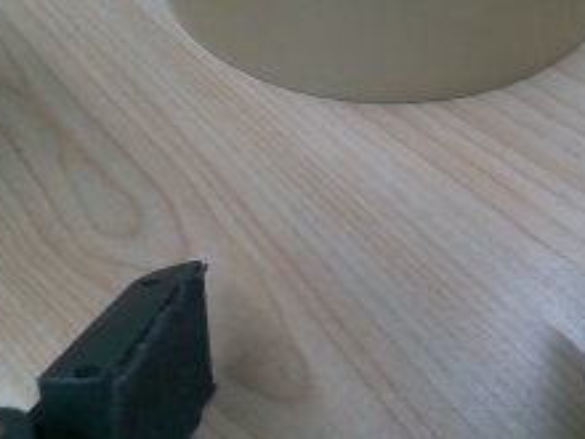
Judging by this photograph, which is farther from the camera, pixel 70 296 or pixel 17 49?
pixel 17 49

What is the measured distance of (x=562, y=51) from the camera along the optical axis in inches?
5.48

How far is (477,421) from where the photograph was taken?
0.313 feet

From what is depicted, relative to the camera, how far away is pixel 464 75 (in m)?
0.13

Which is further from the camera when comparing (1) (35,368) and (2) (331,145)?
(2) (331,145)

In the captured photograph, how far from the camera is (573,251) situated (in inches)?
4.40

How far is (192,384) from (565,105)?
107 mm

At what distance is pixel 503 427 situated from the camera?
9.4cm

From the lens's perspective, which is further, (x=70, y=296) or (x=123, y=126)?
(x=123, y=126)

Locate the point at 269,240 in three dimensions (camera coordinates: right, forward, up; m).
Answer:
(-0.004, 0.120, -0.005)

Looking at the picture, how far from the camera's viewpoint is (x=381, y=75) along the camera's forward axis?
132 millimetres

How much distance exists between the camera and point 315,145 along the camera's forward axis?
5.25 inches

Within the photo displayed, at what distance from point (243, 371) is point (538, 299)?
5.8 cm

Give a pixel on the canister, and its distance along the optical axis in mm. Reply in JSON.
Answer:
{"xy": [389, 9], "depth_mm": 118}

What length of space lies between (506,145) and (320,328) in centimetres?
6.1

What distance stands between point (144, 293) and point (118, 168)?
6.3 cm

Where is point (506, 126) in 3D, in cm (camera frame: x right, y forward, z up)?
(5.0, 13.1, 2.2)

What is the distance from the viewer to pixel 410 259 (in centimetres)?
11.4
